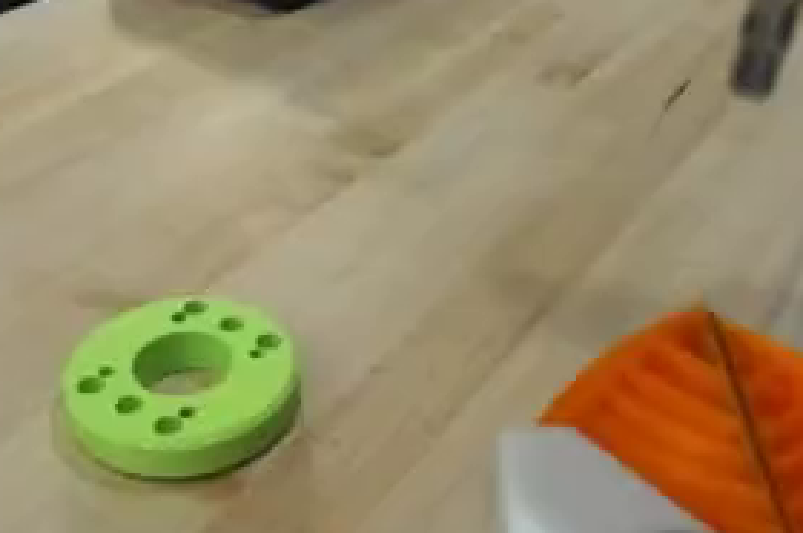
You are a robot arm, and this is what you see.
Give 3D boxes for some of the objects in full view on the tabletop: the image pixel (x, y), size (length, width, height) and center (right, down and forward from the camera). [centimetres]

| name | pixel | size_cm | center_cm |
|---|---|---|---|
| green round disc | [170, 388] | [8.6, 7.9, 2.1] | [-8.4, 5.0, 40.7] |

